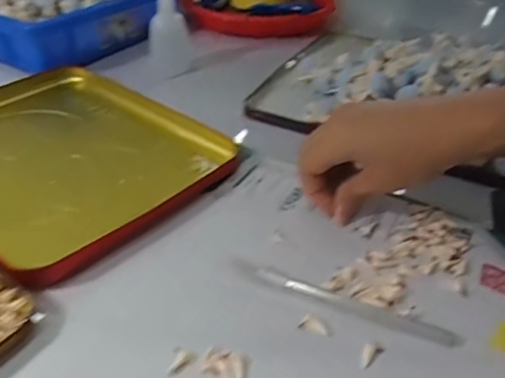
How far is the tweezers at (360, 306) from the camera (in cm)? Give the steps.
Opposite edges: (236, 266), (462, 344)
Real span across the line of sight ≈ 14.3 cm
Apparent span = sqrt((462 - 236)^2 + (344 - 266)^2) = 239 px
Focal length ≈ 500 px
Distance from the camera = focal length * real span / apparent span = 500 * 14.3 / 239 = 29.9 cm
